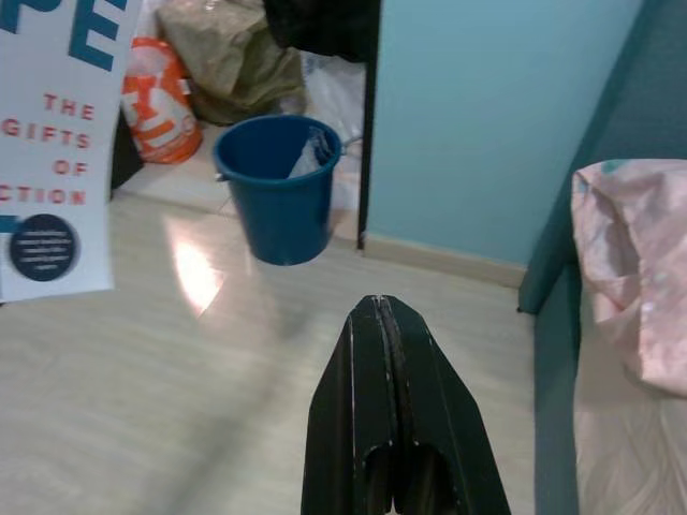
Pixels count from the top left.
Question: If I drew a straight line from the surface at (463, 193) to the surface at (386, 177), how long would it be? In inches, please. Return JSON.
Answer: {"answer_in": 6}

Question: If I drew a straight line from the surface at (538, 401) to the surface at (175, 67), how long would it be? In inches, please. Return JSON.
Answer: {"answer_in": 50}

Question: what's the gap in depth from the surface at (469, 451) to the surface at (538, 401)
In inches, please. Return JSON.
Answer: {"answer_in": 29}

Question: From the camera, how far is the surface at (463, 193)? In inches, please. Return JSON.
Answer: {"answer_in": 36}

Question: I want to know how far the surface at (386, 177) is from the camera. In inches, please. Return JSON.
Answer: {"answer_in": 37}

